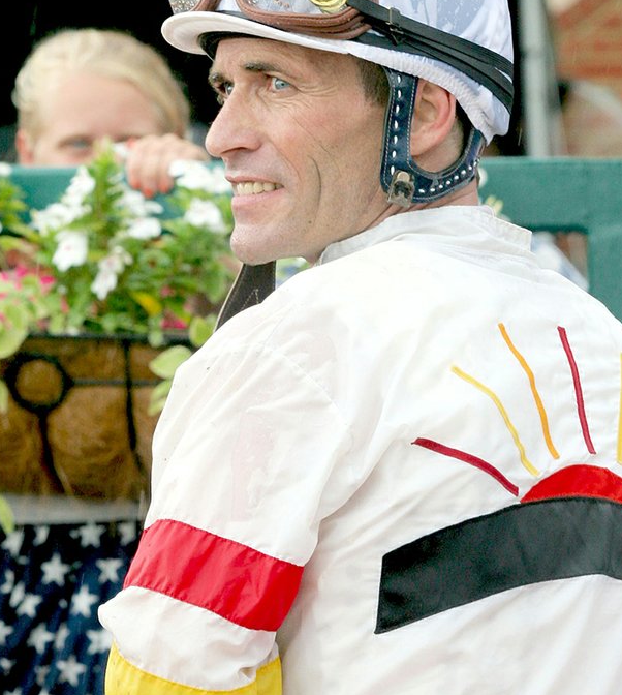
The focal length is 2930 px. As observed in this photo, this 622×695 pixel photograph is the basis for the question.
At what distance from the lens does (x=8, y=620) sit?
553cm

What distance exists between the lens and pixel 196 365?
3.14m

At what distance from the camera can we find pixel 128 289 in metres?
5.57

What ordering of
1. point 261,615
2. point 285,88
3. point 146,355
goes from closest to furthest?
point 261,615
point 285,88
point 146,355

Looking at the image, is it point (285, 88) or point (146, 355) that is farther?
point (146, 355)

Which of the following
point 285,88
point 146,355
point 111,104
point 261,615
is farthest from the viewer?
point 111,104

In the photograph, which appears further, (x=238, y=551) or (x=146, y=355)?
(x=146, y=355)

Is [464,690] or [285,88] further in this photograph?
[285,88]

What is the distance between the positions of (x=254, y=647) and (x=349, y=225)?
78cm

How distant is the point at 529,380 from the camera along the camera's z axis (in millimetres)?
3116

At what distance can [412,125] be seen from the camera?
11.5ft

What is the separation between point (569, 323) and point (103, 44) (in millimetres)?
4270

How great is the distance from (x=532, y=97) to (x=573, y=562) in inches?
345

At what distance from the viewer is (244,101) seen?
3580mm

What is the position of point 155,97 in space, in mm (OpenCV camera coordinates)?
(-386, -620, 7285)

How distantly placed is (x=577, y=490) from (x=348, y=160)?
608 millimetres

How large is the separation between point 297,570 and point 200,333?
2419 mm

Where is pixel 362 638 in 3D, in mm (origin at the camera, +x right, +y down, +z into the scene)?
(51, 291, 2933)

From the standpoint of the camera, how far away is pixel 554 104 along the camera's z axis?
13278 mm

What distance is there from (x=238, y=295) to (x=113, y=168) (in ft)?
5.76

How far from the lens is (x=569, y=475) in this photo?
3.11m

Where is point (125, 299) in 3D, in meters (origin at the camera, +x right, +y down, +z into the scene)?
(-0.35, -0.09, 5.58)

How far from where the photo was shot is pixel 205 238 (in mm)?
5659
